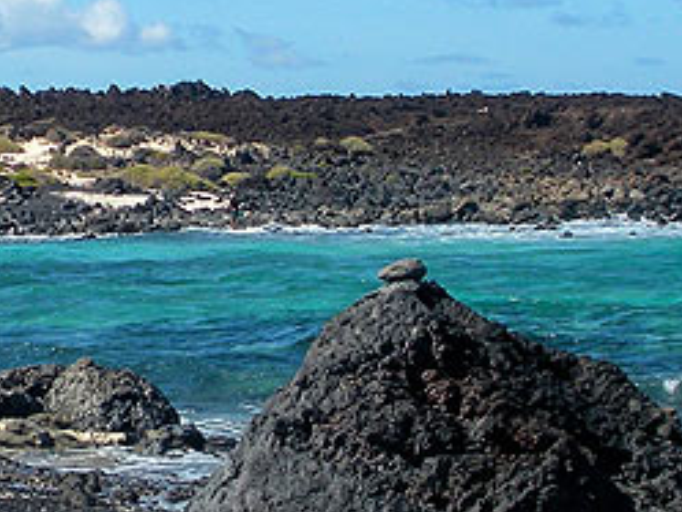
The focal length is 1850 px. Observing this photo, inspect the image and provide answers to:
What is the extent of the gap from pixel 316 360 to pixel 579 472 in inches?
61.8

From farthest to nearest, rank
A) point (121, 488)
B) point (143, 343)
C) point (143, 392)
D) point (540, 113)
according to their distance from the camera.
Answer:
point (540, 113) → point (143, 343) → point (143, 392) → point (121, 488)

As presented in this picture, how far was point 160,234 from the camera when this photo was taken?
125ft

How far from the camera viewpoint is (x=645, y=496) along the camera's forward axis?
34.9 ft

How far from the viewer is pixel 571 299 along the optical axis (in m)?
25.3

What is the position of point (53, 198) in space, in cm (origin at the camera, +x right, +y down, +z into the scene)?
(-704, -141, 4509)

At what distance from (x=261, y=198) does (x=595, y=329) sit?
2343cm

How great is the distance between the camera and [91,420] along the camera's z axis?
1496 centimetres

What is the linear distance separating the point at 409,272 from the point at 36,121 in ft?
180

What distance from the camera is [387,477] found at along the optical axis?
1034 cm

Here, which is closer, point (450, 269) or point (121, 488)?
point (121, 488)

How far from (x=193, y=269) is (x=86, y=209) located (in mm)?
13115

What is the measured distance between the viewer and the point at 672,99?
257 feet

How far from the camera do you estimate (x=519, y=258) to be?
104 ft

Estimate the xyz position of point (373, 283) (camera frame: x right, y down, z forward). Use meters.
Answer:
(0.46, 0.40, 27.51)

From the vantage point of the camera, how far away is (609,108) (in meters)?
71.2

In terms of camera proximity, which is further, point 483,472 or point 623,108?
point 623,108

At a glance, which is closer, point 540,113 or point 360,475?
point 360,475

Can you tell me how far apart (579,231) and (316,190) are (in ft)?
33.6

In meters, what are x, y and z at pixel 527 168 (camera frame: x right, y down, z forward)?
(5.01, -2.41, 51.77)

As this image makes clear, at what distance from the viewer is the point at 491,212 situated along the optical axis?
40.8 meters

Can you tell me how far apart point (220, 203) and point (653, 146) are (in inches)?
587

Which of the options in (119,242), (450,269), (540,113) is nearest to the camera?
(450,269)
